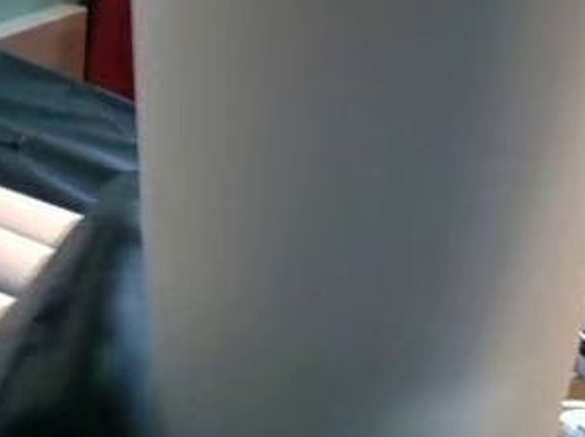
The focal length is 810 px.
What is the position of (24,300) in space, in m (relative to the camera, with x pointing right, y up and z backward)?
(-0.021, -0.006, -0.065)

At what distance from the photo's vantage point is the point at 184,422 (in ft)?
0.205

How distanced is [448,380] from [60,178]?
56.0 centimetres

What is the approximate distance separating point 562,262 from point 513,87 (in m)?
0.014

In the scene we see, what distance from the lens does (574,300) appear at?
0.062m

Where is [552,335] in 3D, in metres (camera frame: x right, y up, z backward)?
(0.020, -0.009, -0.062)

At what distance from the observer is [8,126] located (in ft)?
2.099

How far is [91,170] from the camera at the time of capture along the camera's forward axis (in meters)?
0.610

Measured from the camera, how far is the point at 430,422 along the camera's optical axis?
0.060 meters

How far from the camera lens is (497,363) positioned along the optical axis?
6.0 cm

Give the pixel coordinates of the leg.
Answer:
(402, 115)

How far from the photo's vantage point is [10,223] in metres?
0.445

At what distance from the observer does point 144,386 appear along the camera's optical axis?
6.3cm

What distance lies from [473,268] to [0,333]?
0.115ft

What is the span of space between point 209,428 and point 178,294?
0.035ft
